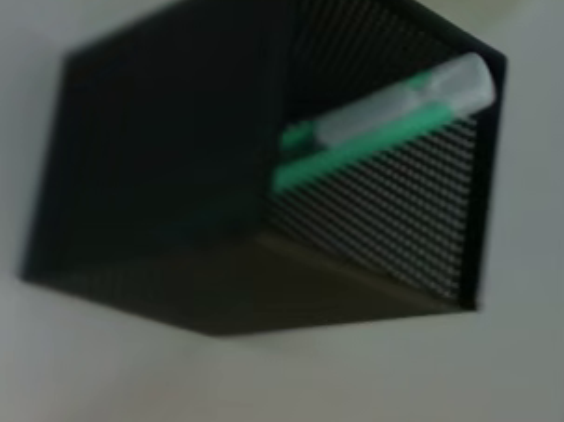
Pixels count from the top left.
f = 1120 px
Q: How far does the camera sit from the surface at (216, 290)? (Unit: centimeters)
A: Estimated at 29.1 centimeters.
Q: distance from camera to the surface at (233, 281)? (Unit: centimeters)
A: I'd estimate 27.9 centimeters.
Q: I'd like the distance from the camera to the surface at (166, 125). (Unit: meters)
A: The surface at (166, 125) sits about 0.284 meters away.
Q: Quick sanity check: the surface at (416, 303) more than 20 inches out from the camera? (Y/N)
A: N
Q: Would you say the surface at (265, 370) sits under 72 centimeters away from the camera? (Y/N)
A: Y
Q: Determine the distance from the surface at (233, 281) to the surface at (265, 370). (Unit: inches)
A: About 3.8 inches apart.
